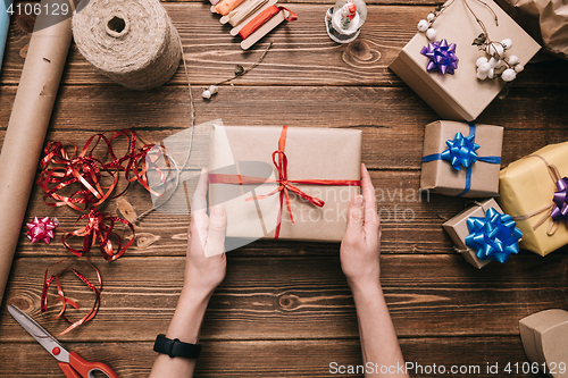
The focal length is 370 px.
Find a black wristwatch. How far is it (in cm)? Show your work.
Position in the image: (176, 347)
Edge pixels: (153, 343), (200, 352)
Span in the image = sqrt((200 - 153)^2 + (352 - 343)^2) = 48 px
Actual span ≈ 6.1 cm
Distance from the camera = focal length * actual span / span in the image = 370 * 6.1 / 48 = 47.0 cm
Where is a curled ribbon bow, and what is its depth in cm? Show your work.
Position in the image: (493, 235)
Edge pixels: (467, 225), (518, 245)
Span in the image = sqrt((518 - 467)^2 + (245 - 225)^2) = 55 px
Actual span ≈ 7.5 cm
Distance from the camera = focal length * actual span / span in the image = 370 * 7.5 / 55 = 50.5 cm
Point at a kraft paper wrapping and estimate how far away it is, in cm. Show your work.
Position in the image: (300, 165)
Edge pixels: (209, 171), (358, 179)
Span in the image = sqrt((358 - 209)^2 + (179 - 171)^2) = 149 px
Actual span ≈ 19.4 cm
Distance from the camera = focal length * actual span / span in the image = 370 * 19.4 / 149 = 48.2 cm
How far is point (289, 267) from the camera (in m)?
0.56
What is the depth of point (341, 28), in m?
0.55
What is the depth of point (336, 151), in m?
0.48
